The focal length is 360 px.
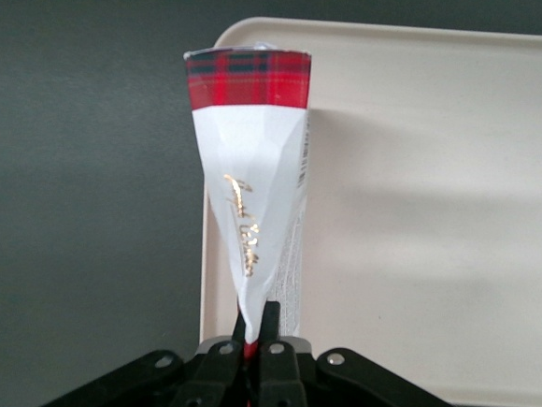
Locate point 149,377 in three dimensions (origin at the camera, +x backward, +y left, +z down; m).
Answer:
(-0.103, 0.034, 0.049)

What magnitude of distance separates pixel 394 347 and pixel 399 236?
89mm

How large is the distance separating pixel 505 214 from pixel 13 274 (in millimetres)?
376

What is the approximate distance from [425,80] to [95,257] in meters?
0.276

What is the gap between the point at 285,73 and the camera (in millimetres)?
119

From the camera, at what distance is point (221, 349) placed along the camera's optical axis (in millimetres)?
117

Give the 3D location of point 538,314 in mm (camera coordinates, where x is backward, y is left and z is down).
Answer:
(-268, -205, 85)

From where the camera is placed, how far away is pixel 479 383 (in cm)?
28.0

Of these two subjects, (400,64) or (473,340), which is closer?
(400,64)

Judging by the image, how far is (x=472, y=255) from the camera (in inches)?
10.40

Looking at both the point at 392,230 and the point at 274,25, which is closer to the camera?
the point at 274,25

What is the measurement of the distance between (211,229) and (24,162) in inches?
5.79

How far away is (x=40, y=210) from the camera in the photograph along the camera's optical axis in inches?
10.98

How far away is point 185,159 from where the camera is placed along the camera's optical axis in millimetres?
266

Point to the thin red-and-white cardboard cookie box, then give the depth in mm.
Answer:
(254, 206), 123 mm

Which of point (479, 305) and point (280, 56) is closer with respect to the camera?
point (280, 56)

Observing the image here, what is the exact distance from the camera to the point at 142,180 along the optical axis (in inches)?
10.65

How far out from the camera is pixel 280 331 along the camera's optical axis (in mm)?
151
